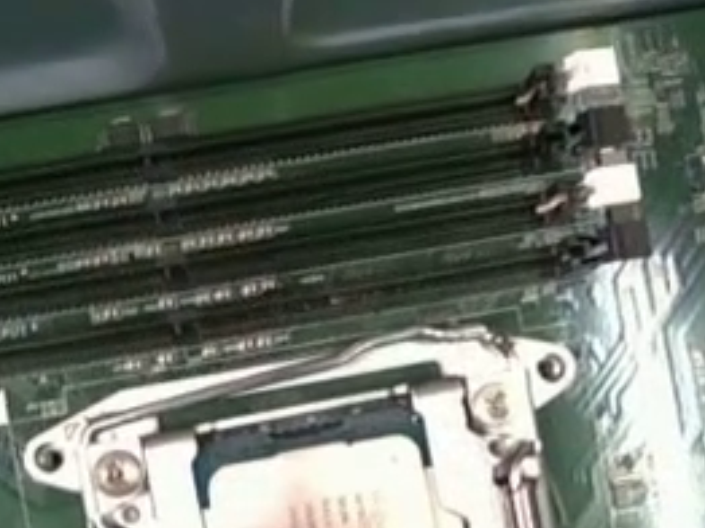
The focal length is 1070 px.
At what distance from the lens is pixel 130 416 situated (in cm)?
19.1

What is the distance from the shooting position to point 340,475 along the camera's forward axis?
189mm

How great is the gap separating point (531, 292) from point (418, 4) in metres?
0.06

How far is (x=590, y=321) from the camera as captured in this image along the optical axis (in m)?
0.20

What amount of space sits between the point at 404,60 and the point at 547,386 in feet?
0.22

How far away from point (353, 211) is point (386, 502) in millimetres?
55

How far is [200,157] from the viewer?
201 millimetres

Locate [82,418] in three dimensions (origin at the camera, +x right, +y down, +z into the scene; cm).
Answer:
(-5.0, 2.8, 19.4)

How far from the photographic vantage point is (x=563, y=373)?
203 millimetres

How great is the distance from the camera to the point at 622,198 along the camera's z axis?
191 mm

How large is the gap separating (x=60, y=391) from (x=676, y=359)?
0.12 m

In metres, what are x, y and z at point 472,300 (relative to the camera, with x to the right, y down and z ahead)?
(0.022, 0.007, 0.203)

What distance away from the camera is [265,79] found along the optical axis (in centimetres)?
20.7

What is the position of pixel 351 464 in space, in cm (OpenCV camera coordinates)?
(0.0, 3.6, 18.9)

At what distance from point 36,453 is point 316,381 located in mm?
53

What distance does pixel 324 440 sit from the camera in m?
0.19

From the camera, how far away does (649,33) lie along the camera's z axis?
0.706 ft

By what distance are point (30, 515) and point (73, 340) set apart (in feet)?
0.11
